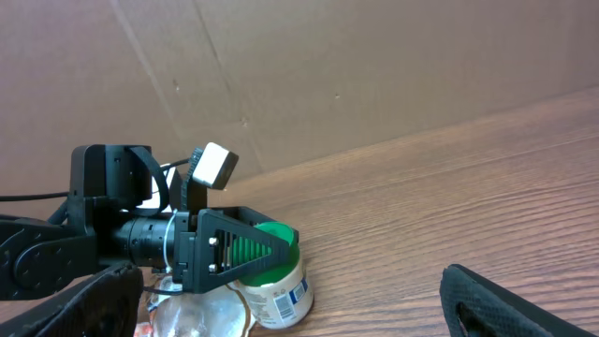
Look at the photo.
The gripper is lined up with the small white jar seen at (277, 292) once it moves 1.8 cm to the left and 14.6 cm down.
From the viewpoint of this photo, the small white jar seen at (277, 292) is 27.5 cm away.
